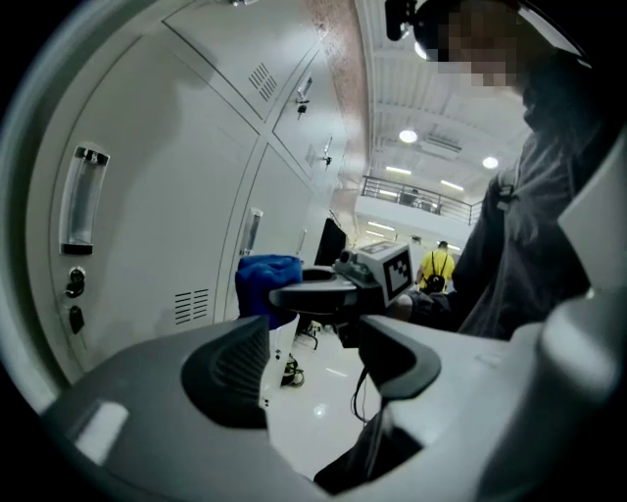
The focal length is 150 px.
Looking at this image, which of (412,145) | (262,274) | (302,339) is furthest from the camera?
(412,145)

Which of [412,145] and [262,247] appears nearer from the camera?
[262,247]

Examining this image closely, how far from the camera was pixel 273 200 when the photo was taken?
34.7 cm

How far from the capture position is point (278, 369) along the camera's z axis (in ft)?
2.275

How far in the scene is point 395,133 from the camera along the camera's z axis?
3.402m

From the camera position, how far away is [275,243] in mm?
412

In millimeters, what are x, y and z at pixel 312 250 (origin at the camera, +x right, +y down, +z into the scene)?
(-14, -3, 732)

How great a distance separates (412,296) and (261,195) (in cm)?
35.9

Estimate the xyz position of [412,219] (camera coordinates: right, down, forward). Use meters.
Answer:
(2.816, -0.923, 3.740)

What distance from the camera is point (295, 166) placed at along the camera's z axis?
383 millimetres

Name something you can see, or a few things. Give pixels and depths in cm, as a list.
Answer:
- blue cloth (267, 280): 14.0 cm

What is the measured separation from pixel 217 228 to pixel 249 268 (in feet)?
0.461

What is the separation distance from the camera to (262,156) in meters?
0.261

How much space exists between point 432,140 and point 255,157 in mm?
5592

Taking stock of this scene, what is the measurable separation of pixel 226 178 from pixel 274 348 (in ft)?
2.172

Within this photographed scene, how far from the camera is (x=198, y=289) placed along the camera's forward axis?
8.42 inches

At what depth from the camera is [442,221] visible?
3.507 m

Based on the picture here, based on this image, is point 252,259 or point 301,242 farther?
point 301,242
